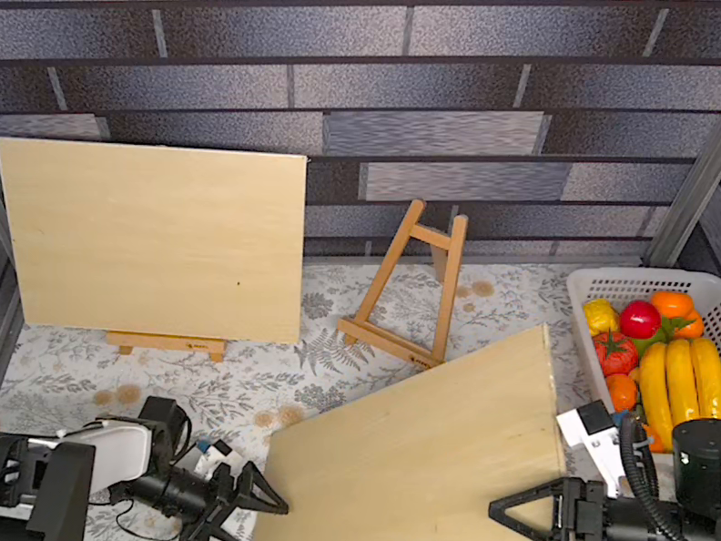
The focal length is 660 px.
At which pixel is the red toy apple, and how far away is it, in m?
(640, 320), 1.019 m
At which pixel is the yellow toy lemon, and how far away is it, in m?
(601, 317), 1.050 m
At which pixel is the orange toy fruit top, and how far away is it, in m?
(677, 306), 1.036 m
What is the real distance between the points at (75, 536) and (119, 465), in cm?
13.9
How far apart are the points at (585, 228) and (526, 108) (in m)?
0.297
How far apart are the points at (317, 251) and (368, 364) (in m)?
0.284
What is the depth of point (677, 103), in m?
1.032
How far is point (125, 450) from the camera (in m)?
0.665
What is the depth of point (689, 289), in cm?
108.3
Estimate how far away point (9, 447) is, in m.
0.526
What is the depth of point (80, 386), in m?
1.064
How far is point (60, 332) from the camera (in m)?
1.132
